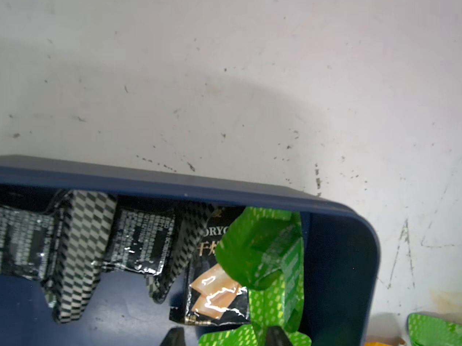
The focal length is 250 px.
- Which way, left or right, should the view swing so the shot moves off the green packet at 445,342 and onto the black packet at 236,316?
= left
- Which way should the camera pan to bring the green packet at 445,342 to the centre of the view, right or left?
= right
